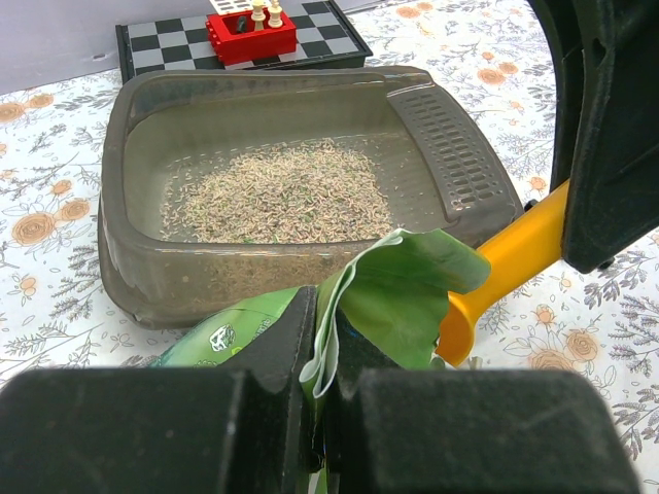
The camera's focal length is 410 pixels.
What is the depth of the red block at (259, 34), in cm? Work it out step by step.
Actual size ~ 10.8 cm
Edges: (210, 41), (296, 29)
Size in pixels = sqrt((296 - 210)**2 + (41 - 29)**2) = 87 px
Distance = focal length * actual size / size in pixels = 410 * 10.8 / 87 = 50.9 cm
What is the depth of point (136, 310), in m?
0.28
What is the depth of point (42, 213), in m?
0.41
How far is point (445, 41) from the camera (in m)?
0.63
